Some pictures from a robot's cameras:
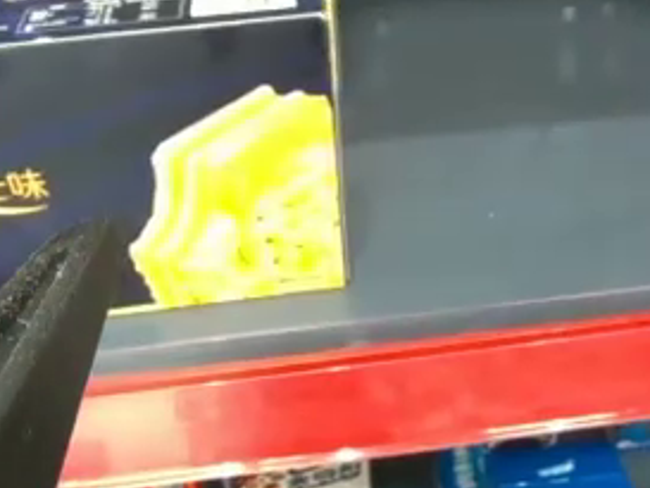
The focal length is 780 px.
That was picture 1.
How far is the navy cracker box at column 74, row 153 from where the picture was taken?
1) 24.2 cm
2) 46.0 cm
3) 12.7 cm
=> 1) 24.2 cm
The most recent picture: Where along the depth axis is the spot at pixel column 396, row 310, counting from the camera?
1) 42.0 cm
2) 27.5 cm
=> 2) 27.5 cm
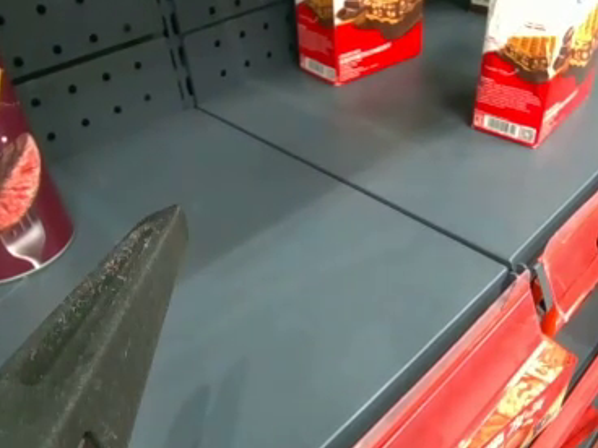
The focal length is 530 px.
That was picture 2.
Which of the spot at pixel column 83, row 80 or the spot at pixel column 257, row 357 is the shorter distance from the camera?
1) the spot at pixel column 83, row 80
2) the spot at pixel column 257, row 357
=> 2) the spot at pixel column 257, row 357
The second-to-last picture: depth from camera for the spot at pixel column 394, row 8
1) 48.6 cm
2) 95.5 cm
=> 1) 48.6 cm
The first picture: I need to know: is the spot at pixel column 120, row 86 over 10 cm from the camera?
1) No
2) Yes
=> 2) Yes
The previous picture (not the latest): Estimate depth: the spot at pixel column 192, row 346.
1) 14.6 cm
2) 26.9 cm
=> 2) 26.9 cm
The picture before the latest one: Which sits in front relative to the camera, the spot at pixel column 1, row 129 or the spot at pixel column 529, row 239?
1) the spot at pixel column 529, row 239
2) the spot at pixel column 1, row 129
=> 2) the spot at pixel column 1, row 129
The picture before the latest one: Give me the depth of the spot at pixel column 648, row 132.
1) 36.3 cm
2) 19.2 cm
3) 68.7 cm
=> 1) 36.3 cm
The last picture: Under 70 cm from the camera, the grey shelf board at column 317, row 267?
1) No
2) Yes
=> 2) Yes
